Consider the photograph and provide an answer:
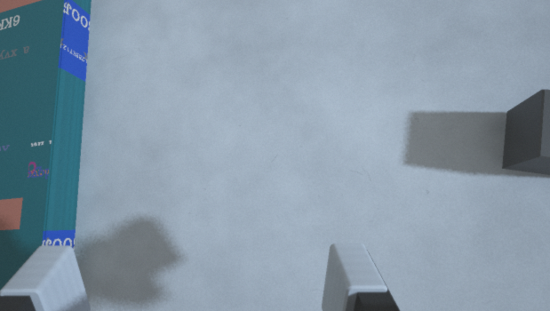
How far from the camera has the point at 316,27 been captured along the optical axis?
0.18 meters

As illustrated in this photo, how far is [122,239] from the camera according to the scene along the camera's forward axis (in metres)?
0.17

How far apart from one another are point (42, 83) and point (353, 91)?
19.0 cm

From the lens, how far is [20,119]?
0.591ft

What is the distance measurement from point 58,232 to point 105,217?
2.6 cm

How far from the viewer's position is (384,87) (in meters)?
0.17

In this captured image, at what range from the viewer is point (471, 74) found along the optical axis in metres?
0.16

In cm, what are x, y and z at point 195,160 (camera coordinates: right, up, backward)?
(-4.8, -0.3, -17.6)

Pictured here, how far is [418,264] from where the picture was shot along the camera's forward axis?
0.15 meters

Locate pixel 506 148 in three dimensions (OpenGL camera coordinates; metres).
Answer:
(0.101, 0.003, -0.147)

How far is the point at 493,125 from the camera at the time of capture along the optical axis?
153mm

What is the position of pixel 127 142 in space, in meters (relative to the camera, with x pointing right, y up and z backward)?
(-0.094, 0.008, -0.187)

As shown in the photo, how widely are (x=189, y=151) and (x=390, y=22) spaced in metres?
0.13

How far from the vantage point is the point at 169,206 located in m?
0.17

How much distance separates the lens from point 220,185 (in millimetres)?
170
